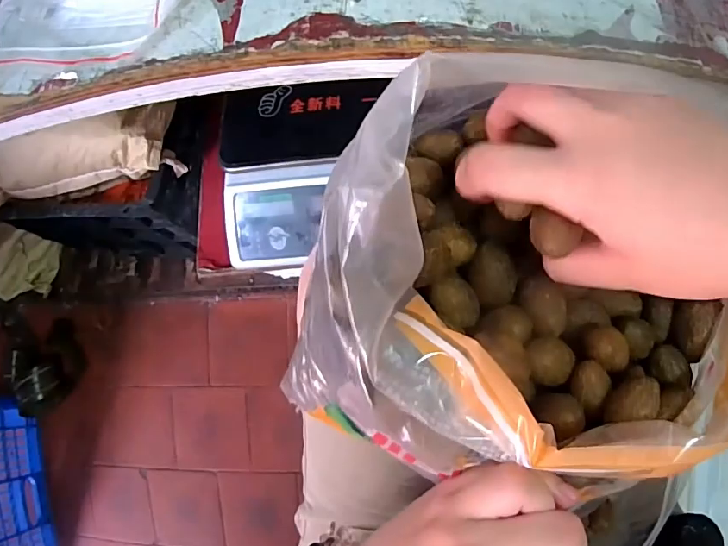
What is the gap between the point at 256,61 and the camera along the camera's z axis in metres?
0.23

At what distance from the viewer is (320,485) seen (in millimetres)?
406

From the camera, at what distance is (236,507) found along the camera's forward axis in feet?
2.87

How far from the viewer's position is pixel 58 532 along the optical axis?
2.918 ft

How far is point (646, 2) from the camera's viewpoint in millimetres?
219

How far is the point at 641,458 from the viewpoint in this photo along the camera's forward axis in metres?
0.17

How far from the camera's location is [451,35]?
219 mm

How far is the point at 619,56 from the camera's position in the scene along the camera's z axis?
0.700 ft

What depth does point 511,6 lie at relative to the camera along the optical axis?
0.22 m
